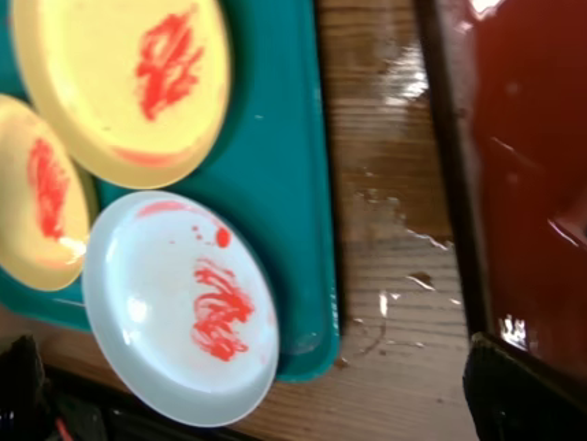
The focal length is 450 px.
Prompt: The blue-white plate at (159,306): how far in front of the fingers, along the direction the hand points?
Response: 0.229m

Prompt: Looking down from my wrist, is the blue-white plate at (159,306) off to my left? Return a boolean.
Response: True

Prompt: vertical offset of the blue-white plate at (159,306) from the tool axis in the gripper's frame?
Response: 0.171m down

